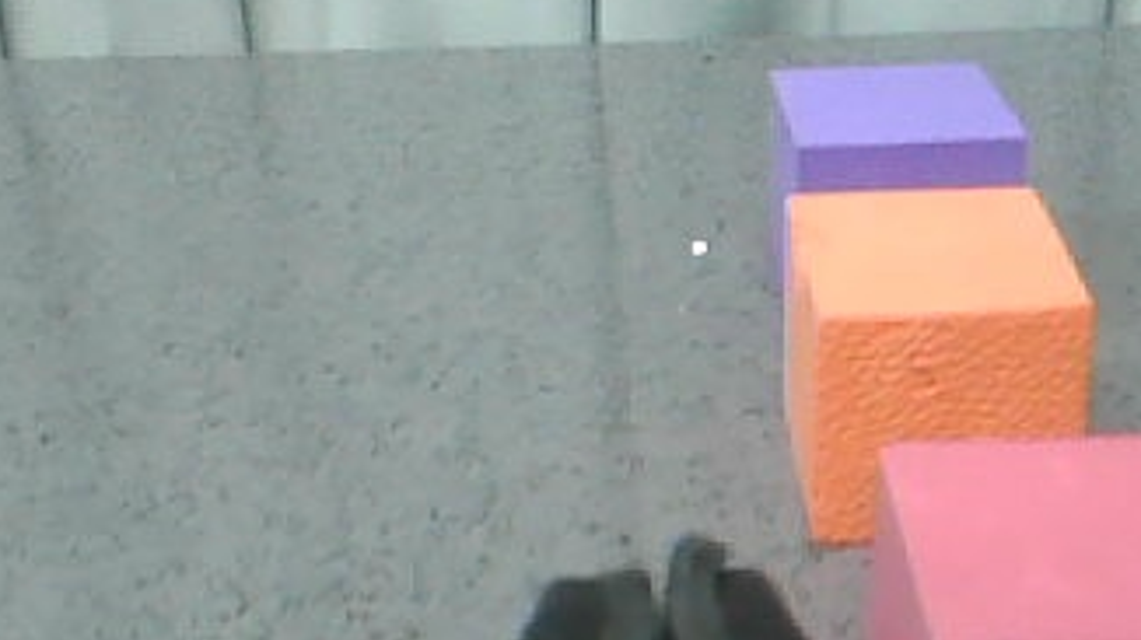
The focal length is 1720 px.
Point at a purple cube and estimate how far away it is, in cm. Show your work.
Location: (855, 124)
Edge pixels: (775, 175), (1027, 167)
Span in pixels = sqrt((1027 - 775)^2 + (175 - 167)^2) = 252 px
True span: about 6.6 cm
Distance from the camera = focal length * true span / span in pixels = 1720 * 6.6 / 252 = 45.0 cm
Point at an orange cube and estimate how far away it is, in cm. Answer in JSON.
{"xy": [936, 306], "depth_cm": 36.4}
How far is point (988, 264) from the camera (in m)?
0.380
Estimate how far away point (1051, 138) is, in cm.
59.9
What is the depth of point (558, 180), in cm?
57.2
